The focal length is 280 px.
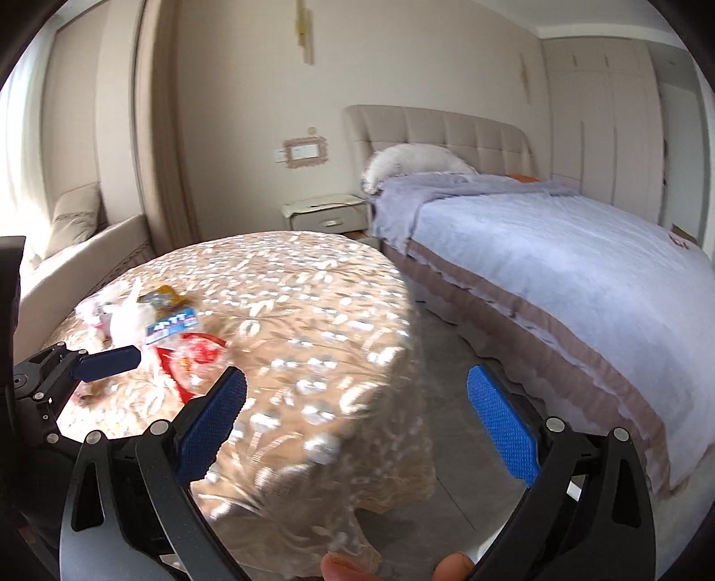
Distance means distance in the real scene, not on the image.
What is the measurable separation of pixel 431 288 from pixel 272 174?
3.930 ft

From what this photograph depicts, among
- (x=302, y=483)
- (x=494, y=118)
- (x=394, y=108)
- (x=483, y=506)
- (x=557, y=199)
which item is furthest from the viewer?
(x=494, y=118)

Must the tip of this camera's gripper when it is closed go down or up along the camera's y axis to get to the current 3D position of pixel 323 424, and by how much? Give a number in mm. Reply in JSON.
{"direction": "down", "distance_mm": 63}

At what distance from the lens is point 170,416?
0.20m

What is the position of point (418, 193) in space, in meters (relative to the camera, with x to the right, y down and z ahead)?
(0.283, -0.467, 1.201)

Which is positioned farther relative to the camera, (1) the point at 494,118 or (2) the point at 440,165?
(1) the point at 494,118

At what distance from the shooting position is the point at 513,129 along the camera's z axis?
1.96 meters

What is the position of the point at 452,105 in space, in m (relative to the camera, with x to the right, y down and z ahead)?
(0.762, -1.516, 1.736)

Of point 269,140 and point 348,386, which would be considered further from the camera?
point 269,140

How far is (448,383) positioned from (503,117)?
2.47m

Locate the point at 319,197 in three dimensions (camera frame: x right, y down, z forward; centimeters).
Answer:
(-24.5, -61.5, 168.0)

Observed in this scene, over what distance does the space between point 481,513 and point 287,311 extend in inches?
25.69

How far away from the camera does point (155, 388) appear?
226 mm

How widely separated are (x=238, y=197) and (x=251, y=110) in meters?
0.57

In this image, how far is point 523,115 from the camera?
1.99 m

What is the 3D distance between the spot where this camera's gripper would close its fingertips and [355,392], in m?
0.10

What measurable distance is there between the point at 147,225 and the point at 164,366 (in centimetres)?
124.2

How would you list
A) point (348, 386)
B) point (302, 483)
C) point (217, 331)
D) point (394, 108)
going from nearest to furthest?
point (302, 483) < point (348, 386) < point (217, 331) < point (394, 108)

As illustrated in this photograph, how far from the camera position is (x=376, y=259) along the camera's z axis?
1.571ft

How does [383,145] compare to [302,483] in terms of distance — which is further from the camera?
[383,145]

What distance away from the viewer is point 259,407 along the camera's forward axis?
8.25 inches

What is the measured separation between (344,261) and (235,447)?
0.36m

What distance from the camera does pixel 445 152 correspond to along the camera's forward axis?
1633 mm

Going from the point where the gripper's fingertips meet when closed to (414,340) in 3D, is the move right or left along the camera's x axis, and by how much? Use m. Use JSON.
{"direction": "right", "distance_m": 0.062}

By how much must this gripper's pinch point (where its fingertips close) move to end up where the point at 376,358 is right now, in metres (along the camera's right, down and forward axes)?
(0.016, 0.025, 0.128)

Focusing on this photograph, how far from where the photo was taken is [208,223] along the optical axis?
5.025ft

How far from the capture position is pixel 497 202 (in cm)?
107.6
